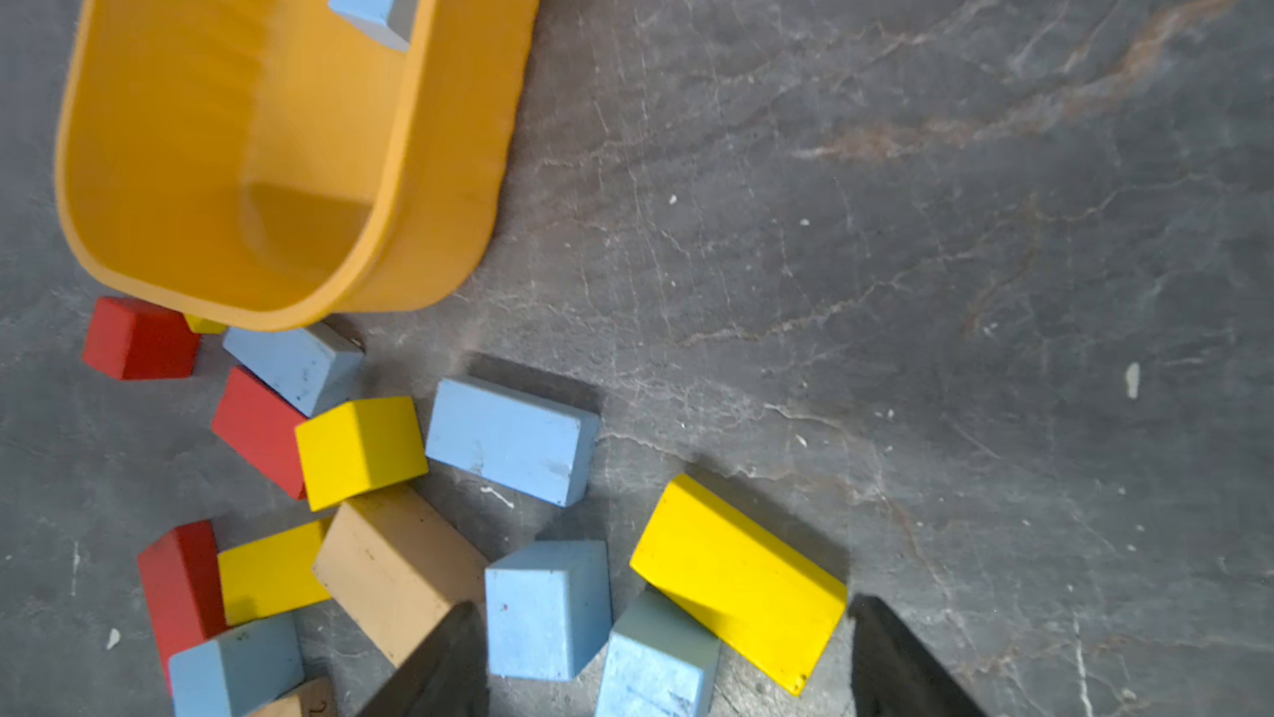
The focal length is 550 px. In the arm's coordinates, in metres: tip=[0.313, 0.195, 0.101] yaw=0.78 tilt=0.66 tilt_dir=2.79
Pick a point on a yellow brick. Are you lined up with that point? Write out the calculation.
Yellow brick: at (735, 581)
Spot straight below the gripper: (751, 520)
Offset right in the image ≈ -0.005 m
Offset up in the image ≈ -0.016 m
Image right, in the arm's axes = (cos(yaw), sin(yaw)) = (cos(0.78), sin(0.78)) = (0.711, 0.703)
Image up, in the arm's axes = (-sin(yaw), cos(yaw)) = (-0.703, 0.711)
Move = offset right × image right + offset up × image up = -0.005 × (0.711, 0.703) + (-0.016) × (-0.703, 0.711) = (0.008, -0.015) m
New position = tip + move = (0.313, 0.195) + (0.008, -0.015) = (0.321, 0.180) m
Distance to move = √(0.008² + (-0.015)²) = 0.017 m
Lined up (within 0.02 m)? 0.017 < 0.02, so yes
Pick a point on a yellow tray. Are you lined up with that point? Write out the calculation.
Yellow tray: at (449, 117)
Spot straight below the gripper: (751, 520)
Offset right in the image ≈ -0.085 m
Offset up in the image ≈ 0.116 m
Image right, in the arm's axes = (cos(yaw), sin(yaw)) = (cos(0.78), sin(0.78)) = (0.711, 0.703)
Image up, in the arm's axes = (-sin(yaw), cos(yaw)) = (-0.703, 0.711)
Move = offset right × image right + offset up × image up = -0.085 × (0.711, 0.703) + 0.116 × (-0.703, 0.711) = (-0.142, 0.023) m
New position = tip + move = (0.313, 0.195) + (-0.142, 0.023) = (0.171, 0.218) m
Distance to move = √((-0.142)² + 0.023²) = 0.144 m
Lined up (within 0.02 m)? 0.144 ≥ 0.02, so no
